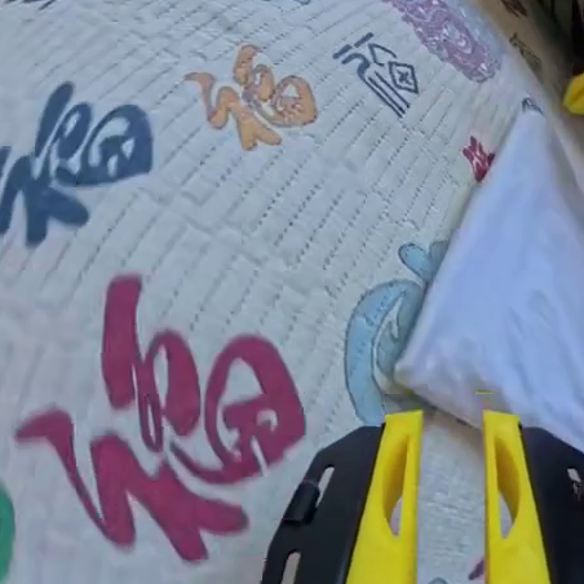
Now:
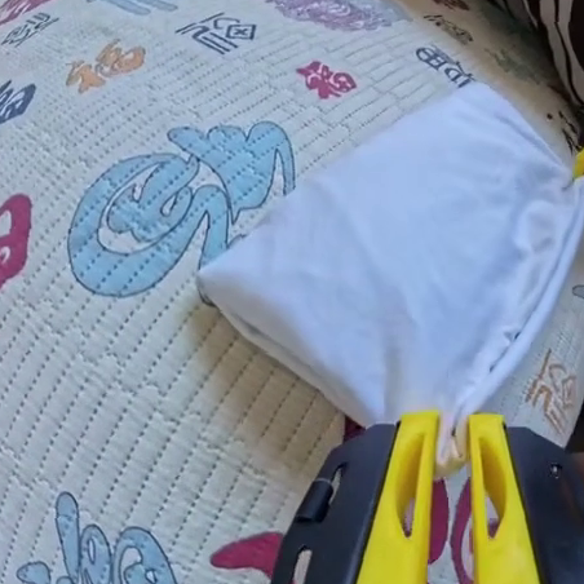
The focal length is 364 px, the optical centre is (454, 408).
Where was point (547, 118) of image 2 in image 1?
out of view
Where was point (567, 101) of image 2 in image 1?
out of view
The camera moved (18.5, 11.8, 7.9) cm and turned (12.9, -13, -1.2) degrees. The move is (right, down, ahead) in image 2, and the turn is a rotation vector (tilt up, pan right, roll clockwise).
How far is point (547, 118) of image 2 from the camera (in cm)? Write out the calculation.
Match in image 1: out of view, so can't triangulate
Estimated depth ≈ 35.0 cm
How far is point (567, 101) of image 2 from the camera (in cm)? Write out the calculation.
Match in image 1: out of view, so can't triangulate
Estimated depth ≈ 39.7 cm
